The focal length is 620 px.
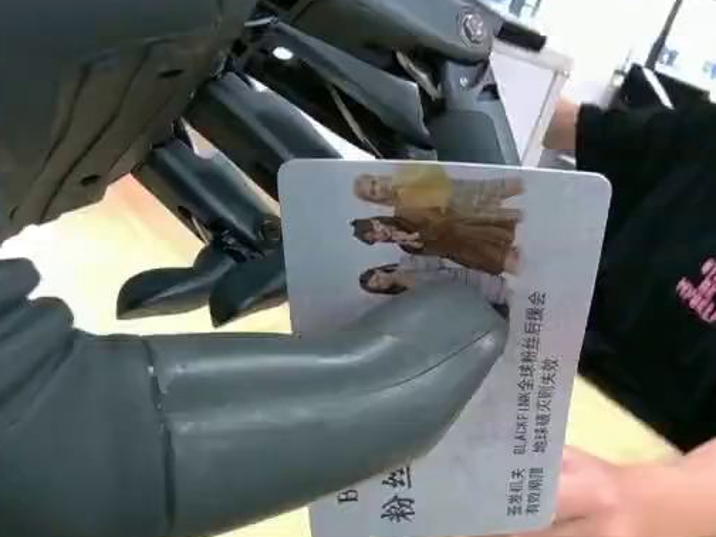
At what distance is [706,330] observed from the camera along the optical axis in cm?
56.1

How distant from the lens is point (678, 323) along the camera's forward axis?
1.921 ft

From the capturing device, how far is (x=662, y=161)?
2.136ft

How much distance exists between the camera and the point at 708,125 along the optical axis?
0.622 m

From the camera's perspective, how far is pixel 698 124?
0.630 metres

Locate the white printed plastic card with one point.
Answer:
(543, 264)

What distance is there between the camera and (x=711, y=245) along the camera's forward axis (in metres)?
0.575

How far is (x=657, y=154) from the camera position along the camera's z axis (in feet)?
2.153

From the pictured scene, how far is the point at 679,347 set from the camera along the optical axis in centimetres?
58.2
